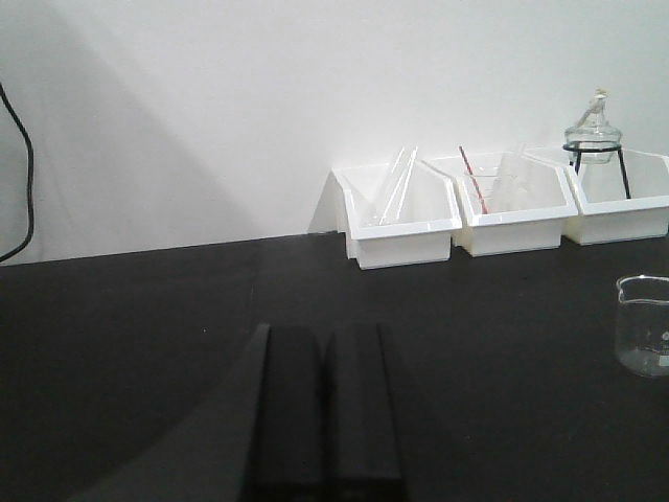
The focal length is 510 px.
what's the real distance point (240,380) to point (660,410)
=> 42 centimetres.
Farther one, point (508,48) or point (660,410)?
=> Point (508,48).
quick q: point (578,211) farther from cam than point (231,409)?
=> Yes.
Distance of point (231,409) relative to point (578,211)?
=> 72 centimetres.
Depth estimate for point (513,434), please.
=> 38 centimetres.
Work out how far point (240,380) is from the camera's viewpoint.
=> 9 centimetres.
is the camera less than 13 centimetres away from point (341,366)
=> Yes.
I'm wondering how far point (508,48) is from point (341,366).
=> 88 centimetres.
